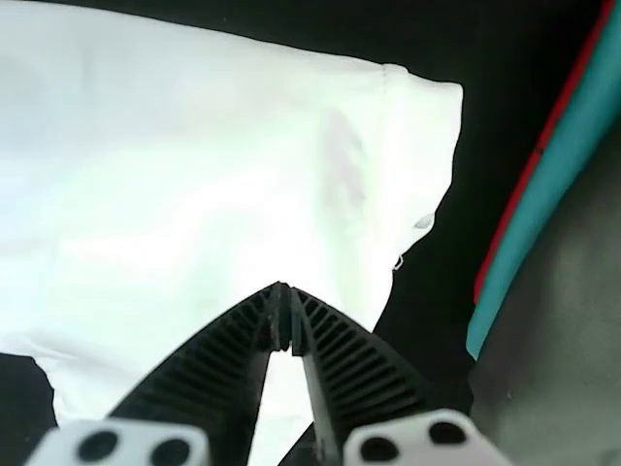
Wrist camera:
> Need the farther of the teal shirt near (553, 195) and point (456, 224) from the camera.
point (456, 224)
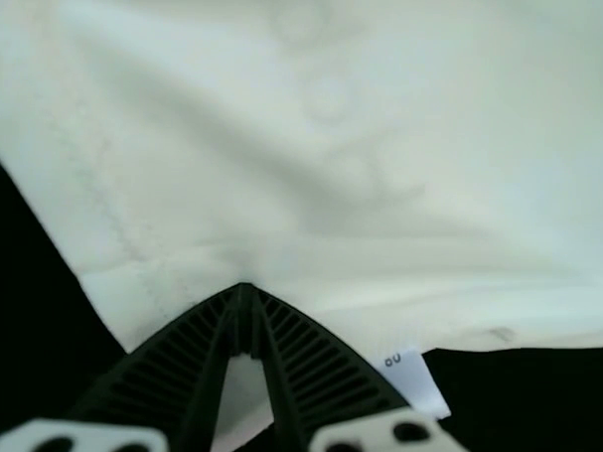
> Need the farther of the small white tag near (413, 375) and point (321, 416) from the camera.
the small white tag near (413, 375)
